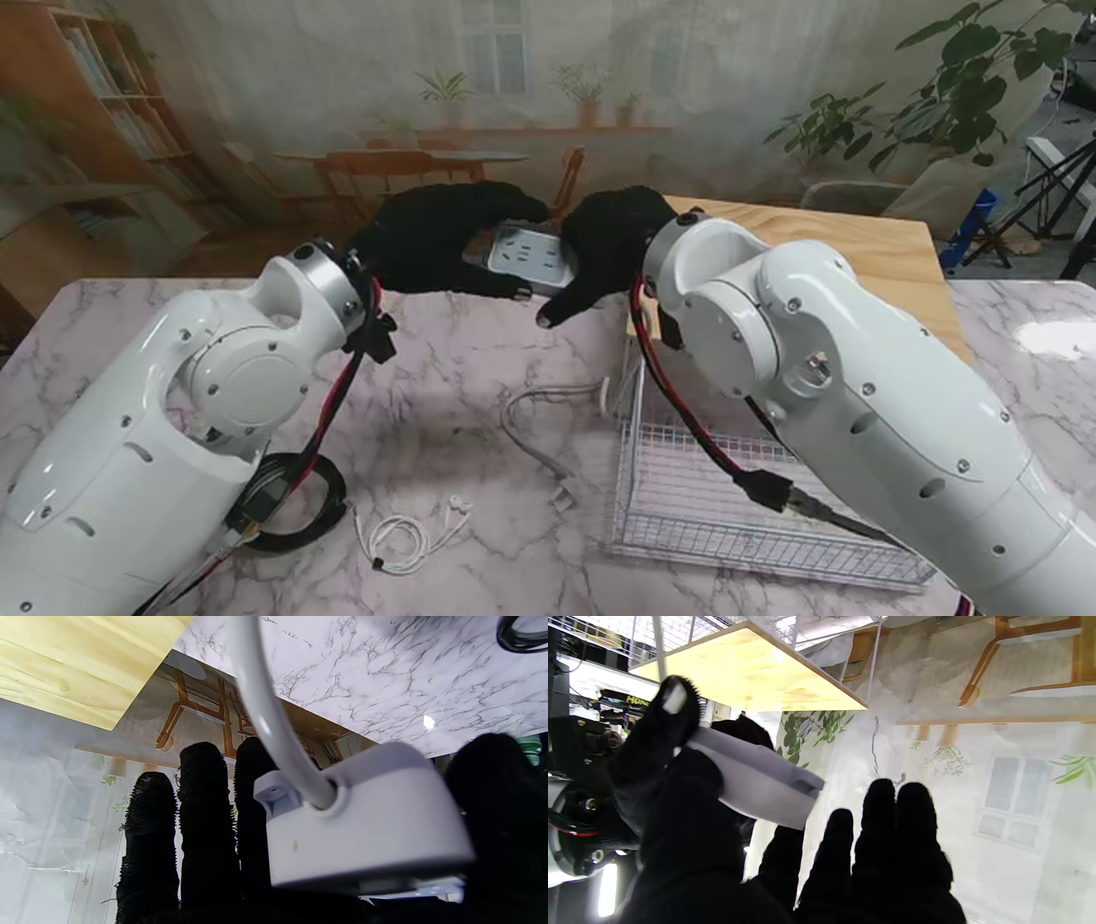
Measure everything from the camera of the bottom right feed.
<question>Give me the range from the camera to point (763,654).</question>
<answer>Around 25.9 centimeters</answer>
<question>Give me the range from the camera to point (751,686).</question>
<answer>Around 38.8 centimeters</answer>
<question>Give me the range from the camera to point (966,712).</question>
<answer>Around 48.7 centimeters</answer>
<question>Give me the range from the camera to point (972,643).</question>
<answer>Around 51.9 centimeters</answer>
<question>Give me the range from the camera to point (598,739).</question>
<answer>Around 17.1 centimeters</answer>
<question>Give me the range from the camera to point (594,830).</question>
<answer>Around 15.8 centimeters</answer>
